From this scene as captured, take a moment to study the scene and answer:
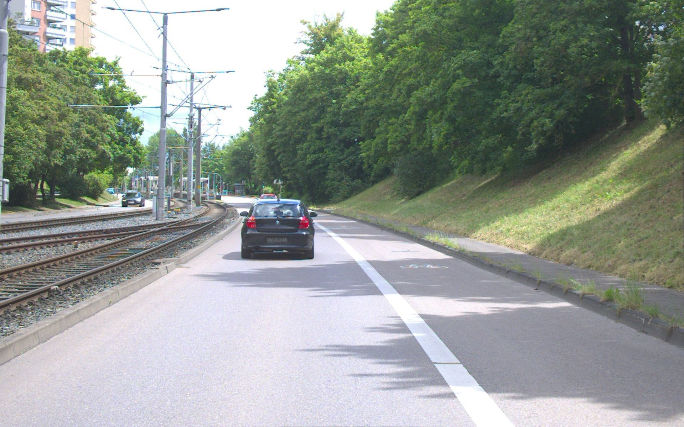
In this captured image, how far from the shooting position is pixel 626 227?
25.2 metres

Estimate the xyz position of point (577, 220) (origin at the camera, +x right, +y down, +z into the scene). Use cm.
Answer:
(601, 28, 3089)

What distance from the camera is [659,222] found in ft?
77.7

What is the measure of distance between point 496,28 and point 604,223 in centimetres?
3238

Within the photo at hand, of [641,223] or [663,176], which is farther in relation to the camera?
[663,176]

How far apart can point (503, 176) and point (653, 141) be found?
19173mm

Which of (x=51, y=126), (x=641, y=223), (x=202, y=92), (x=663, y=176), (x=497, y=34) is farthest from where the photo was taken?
(x=51, y=126)

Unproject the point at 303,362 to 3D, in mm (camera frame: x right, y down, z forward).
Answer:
(-329, 1387, 11130)

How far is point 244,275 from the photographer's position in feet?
75.6

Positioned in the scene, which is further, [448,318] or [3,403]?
[448,318]

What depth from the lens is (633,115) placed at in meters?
49.2

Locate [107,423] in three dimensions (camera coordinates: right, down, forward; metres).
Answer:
(-1.56, 1.43, 8.20)

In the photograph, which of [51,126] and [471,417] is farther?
[51,126]

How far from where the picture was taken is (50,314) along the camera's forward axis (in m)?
14.6

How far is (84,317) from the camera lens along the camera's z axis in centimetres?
1385

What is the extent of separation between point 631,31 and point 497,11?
8.49m

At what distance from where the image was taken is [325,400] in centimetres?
912

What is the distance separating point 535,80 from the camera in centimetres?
5012

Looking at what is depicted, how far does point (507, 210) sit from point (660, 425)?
3548 centimetres

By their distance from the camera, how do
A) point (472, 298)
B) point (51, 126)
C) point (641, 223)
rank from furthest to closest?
point (51, 126) > point (641, 223) > point (472, 298)

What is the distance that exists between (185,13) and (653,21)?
27.9m

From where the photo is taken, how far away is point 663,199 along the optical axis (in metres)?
27.1

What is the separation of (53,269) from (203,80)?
40140mm
